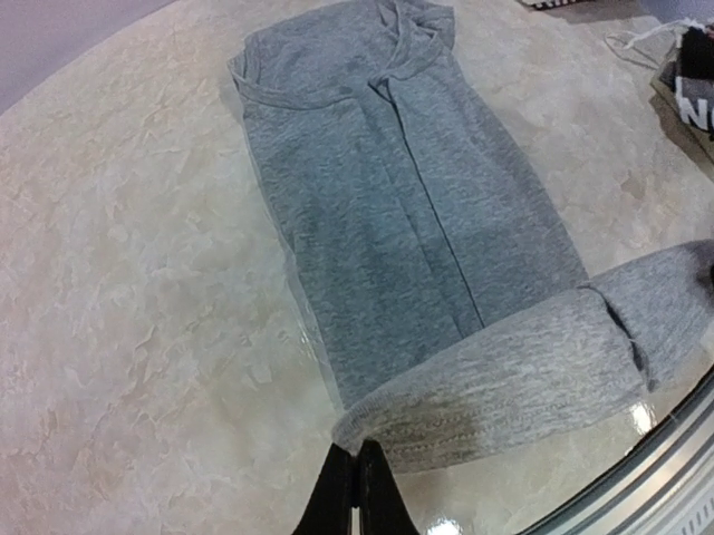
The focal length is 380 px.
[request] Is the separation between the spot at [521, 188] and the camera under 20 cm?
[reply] No.
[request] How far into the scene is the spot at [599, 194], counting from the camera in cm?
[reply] About 29.2 cm.
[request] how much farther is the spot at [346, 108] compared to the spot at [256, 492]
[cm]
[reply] About 9.0 cm.
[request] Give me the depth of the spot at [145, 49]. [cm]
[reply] About 37.4 cm.
